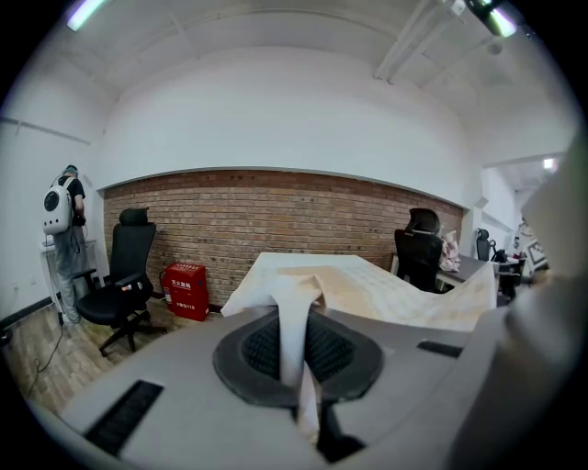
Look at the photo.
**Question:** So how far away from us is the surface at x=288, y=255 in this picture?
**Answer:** 1.110 m

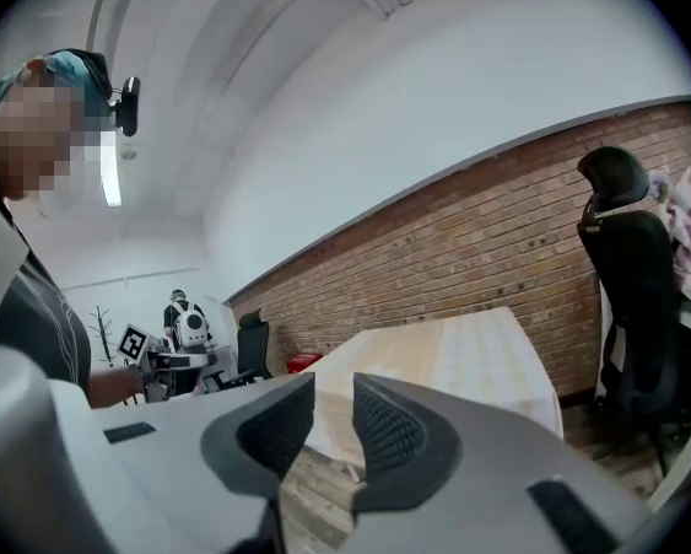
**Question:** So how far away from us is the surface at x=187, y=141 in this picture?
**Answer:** 1.598 m

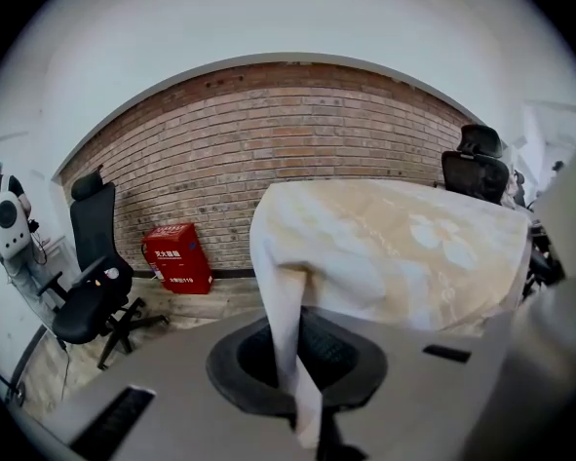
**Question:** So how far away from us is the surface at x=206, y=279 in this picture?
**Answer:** 1.168 m

